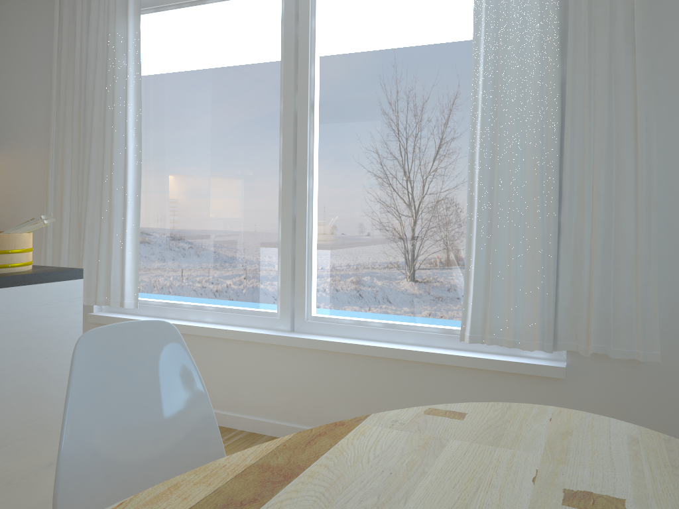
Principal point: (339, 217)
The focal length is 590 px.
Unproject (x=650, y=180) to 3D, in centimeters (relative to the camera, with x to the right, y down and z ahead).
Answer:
(122, -15, 231)

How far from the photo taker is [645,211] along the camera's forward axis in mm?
2310

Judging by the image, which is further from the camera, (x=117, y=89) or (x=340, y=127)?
(x=117, y=89)

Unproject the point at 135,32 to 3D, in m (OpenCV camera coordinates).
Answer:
(-1.20, -1.09, 3.45)

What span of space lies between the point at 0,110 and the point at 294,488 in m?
3.93

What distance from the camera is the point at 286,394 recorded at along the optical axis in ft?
10.1

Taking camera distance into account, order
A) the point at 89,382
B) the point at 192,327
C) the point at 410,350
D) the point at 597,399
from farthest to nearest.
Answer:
1. the point at 192,327
2. the point at 410,350
3. the point at 597,399
4. the point at 89,382

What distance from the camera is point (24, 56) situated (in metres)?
3.88

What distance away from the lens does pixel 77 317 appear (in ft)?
7.33

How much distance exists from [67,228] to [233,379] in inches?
55.7

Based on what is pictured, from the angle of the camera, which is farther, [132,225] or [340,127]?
[132,225]

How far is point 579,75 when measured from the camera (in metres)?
2.42

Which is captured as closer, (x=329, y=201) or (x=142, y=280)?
(x=329, y=201)

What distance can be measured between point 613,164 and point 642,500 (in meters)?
1.71

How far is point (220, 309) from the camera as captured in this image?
3329mm

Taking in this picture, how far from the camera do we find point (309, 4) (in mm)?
3079

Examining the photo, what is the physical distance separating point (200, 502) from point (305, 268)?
7.20 feet

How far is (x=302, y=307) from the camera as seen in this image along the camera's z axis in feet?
10.2

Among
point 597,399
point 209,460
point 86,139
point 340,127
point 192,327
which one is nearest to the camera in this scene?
point 209,460

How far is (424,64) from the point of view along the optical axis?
2858 mm

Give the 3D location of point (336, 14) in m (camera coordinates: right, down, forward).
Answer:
(-0.02, -1.05, 3.05)

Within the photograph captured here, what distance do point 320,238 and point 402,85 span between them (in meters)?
0.89

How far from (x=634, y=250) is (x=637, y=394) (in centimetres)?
59
